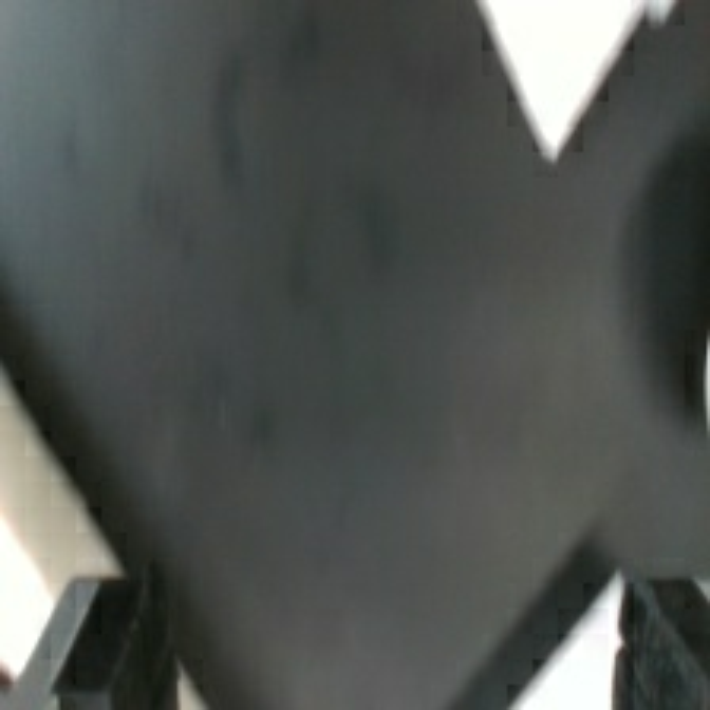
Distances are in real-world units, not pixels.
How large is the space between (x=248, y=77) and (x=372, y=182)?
0.047 metres

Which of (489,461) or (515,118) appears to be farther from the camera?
(489,461)

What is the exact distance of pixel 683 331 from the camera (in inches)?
7.59

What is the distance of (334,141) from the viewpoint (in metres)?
0.177

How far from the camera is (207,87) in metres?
0.173

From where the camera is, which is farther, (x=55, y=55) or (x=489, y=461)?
(x=489, y=461)

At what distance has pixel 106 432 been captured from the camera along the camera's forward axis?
0.627 feet

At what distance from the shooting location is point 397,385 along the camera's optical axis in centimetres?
19.2

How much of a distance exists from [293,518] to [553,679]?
11.4 centimetres

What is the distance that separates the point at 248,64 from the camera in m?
0.172

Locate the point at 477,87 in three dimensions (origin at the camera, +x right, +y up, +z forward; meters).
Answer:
(0.041, 0.052, 0.176)

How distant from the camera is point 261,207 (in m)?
0.180

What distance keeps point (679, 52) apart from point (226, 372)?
17.5 centimetres

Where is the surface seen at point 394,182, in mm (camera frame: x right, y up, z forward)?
(12, 34, 180)

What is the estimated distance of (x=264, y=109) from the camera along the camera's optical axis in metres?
0.175

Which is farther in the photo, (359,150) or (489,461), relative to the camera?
(489,461)

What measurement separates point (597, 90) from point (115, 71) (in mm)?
167

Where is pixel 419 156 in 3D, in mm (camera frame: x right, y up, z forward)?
(21, 39, 179)

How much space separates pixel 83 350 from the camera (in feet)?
0.609

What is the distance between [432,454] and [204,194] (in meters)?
0.102

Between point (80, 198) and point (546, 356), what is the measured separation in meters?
0.174
